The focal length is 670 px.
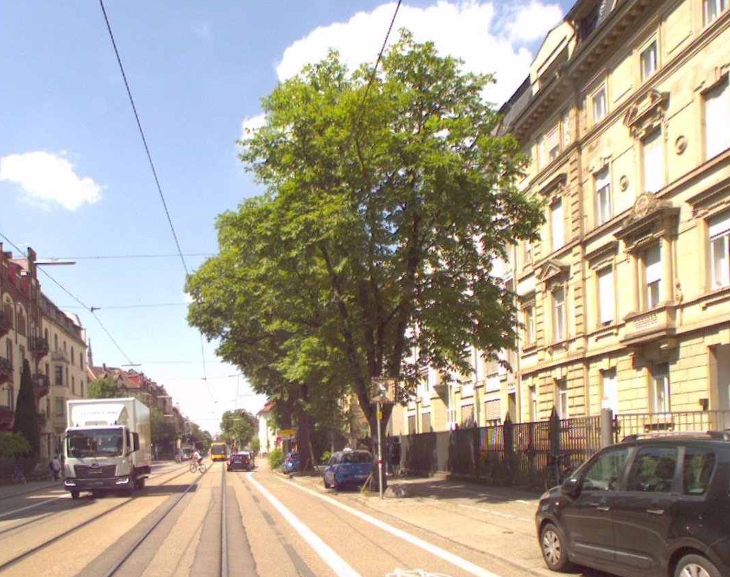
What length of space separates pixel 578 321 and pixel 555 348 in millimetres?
2217

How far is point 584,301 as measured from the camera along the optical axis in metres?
30.1

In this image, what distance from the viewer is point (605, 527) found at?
7.42 m

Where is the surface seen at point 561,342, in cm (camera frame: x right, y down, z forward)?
(809, 252, 3161)

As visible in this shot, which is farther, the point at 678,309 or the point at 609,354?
the point at 609,354

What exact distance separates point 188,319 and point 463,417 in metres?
18.1

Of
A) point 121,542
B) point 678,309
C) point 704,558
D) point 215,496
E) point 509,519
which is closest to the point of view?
point 704,558

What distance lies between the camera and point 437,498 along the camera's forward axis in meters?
18.3

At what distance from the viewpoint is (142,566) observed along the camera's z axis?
7775mm

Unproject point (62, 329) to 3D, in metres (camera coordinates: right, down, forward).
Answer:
(-32.04, 3.55, 66.95)

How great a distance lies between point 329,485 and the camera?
26.1 m

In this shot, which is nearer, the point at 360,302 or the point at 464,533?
the point at 464,533

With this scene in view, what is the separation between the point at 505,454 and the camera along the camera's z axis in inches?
874

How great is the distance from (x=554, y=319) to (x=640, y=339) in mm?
6968

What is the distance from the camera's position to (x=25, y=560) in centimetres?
819

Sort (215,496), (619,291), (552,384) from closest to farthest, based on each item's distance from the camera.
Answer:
(215,496)
(619,291)
(552,384)

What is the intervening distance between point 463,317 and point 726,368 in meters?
9.69

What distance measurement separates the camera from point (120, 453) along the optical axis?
21729mm

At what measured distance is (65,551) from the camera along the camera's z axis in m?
8.94

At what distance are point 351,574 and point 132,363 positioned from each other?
4861 centimetres

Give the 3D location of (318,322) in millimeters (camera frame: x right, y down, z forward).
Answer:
(-1646, 1089, 22474)

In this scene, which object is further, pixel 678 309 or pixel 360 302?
pixel 678 309

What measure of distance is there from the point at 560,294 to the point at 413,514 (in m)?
19.7
